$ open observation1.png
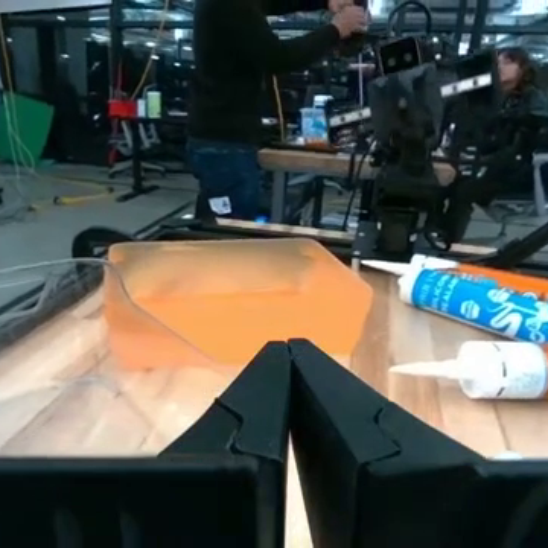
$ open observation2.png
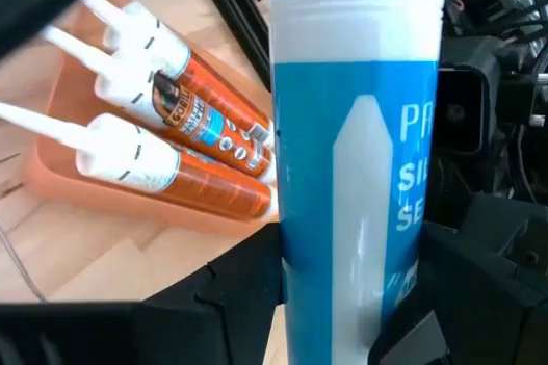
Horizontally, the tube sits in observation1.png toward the right.
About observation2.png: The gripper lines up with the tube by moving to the left.
